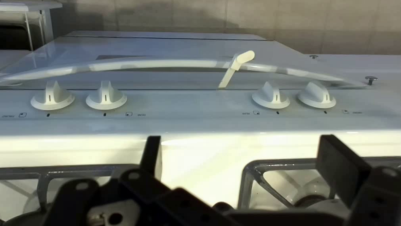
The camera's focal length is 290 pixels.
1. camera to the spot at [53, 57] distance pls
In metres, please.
0.673
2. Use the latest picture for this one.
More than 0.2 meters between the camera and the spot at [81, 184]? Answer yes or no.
No
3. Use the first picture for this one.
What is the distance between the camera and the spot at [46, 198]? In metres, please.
0.374
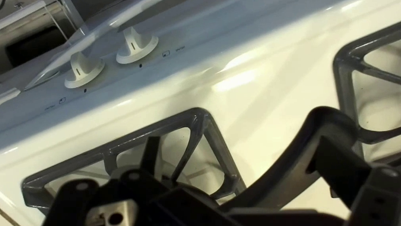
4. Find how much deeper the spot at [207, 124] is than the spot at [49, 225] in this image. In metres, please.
0.245
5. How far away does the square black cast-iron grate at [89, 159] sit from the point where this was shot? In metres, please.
0.341
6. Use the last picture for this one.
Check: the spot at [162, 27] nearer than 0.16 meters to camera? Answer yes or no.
No
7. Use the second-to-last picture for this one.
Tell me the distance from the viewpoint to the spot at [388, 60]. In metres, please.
1.128
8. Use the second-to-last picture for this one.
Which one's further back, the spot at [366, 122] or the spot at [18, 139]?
spot at [366, 122]
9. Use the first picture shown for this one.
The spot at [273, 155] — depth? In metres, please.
0.418
